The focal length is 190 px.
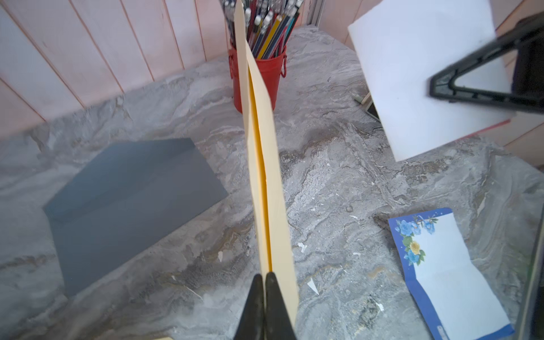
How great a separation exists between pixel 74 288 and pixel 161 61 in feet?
1.331

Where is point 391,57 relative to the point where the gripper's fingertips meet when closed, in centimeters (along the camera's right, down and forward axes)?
(10.1, -13.9, 6.0)

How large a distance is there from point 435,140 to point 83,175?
447 mm

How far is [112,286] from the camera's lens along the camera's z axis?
23.0cm

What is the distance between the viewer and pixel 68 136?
1.059 ft

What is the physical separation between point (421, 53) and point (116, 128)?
434 millimetres

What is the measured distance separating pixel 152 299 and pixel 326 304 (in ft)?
0.705

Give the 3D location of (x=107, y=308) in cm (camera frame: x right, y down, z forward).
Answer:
(-18.5, 14.6, 22.0)

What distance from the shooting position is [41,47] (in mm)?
290

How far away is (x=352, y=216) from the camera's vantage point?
0.310 metres

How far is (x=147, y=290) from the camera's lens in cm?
23.2

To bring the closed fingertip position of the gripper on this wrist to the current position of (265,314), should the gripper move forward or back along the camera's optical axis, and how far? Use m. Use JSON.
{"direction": "back", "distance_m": 0.025}

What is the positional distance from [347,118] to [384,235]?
23.8 centimetres

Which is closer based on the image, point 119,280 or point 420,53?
point 420,53

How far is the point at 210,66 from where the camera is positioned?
0.454 metres

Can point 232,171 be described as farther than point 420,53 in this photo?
Yes

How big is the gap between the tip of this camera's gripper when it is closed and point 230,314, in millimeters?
178

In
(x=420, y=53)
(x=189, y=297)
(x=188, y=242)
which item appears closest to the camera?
(x=420, y=53)

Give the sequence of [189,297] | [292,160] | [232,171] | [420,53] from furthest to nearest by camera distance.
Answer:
[292,160] > [232,171] > [189,297] > [420,53]

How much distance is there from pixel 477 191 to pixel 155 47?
68.9 cm

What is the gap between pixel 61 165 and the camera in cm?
29.6

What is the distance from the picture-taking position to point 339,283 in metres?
0.259

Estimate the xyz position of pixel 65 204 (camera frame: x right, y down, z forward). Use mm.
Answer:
(-285, 41, 269)

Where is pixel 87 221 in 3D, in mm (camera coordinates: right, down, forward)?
(-247, 62, 261)

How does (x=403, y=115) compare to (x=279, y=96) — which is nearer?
(x=403, y=115)

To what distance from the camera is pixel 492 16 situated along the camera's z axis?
0.132 m

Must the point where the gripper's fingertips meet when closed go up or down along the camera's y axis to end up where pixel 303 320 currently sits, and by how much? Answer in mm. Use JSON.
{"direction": "down", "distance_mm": 119}
